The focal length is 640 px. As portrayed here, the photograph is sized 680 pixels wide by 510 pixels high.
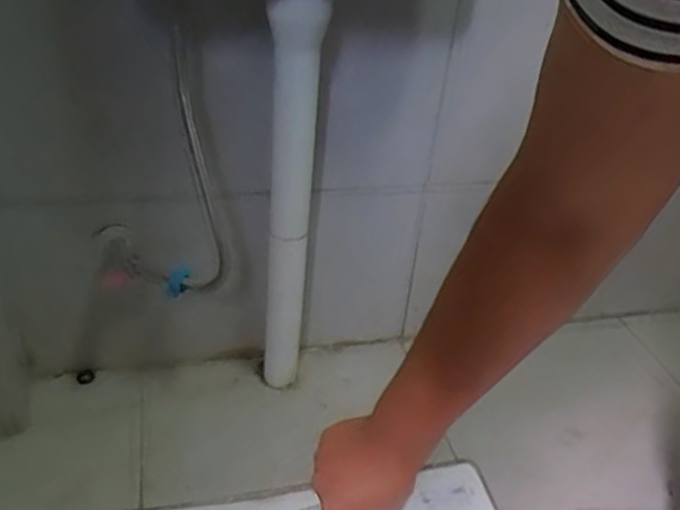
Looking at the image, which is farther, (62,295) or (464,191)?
(464,191)

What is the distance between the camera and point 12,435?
0.841 metres

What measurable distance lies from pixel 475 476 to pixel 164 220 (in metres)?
0.515

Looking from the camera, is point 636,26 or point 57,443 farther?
point 57,443

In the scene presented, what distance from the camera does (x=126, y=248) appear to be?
0.818 metres

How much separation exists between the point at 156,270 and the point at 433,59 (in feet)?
1.436

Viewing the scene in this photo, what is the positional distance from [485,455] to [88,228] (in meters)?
0.595

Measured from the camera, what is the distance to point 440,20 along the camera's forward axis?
2.472 ft

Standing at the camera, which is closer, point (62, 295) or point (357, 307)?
point (62, 295)

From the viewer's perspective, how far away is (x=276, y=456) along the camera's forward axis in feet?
2.732

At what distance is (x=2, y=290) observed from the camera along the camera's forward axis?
766 mm

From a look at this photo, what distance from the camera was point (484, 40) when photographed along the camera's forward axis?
796 mm

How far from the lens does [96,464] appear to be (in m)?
0.799

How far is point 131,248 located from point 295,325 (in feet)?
0.814

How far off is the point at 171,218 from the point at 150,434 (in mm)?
285

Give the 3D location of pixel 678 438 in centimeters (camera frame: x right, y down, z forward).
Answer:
(48.6, 26.3, 92.2)

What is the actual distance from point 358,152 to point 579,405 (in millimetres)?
494

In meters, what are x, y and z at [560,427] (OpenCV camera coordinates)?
(0.315, 0.246, 0.914)

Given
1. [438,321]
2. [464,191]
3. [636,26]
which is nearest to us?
[636,26]

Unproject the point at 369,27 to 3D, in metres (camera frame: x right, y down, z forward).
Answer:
(0.033, -0.253, 0.712)

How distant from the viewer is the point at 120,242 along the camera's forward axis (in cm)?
81.0

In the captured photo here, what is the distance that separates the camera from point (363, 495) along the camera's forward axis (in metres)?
0.491

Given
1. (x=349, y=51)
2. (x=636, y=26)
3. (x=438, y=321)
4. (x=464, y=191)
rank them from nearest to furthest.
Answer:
(x=636, y=26)
(x=438, y=321)
(x=349, y=51)
(x=464, y=191)
